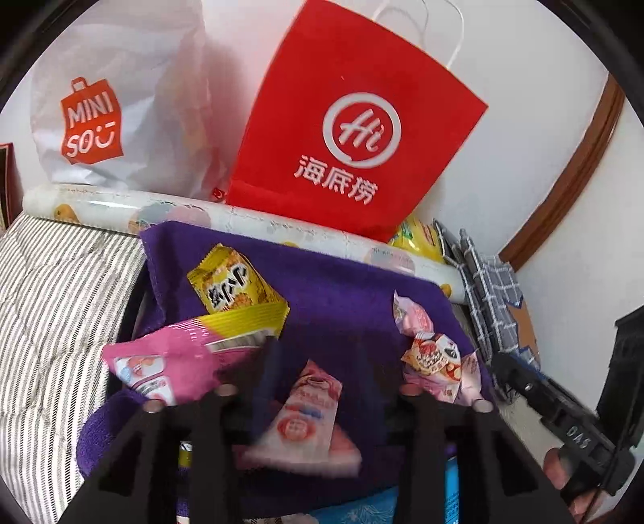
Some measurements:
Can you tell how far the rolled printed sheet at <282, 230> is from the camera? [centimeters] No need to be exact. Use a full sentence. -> The depth of the rolled printed sheet at <282, 230> is 23 cm.
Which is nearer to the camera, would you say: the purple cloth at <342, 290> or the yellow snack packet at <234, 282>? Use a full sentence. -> Between the purple cloth at <342, 290> and the yellow snack packet at <234, 282>, the one that comes first in depth is the yellow snack packet.
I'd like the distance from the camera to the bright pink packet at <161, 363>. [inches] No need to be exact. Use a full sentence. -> From the lens, the bright pink packet at <161, 363> is about 3 in away.
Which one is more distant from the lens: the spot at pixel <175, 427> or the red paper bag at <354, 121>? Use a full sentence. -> Comparing the red paper bag at <354, 121> and the spot at pixel <175, 427>, the more distant object is the red paper bag at <354, 121>.
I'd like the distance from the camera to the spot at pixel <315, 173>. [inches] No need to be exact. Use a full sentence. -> Seen from the camera, the spot at pixel <315, 173> lies at a depth of 10 in.
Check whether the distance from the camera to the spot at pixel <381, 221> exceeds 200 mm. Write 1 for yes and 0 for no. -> 1
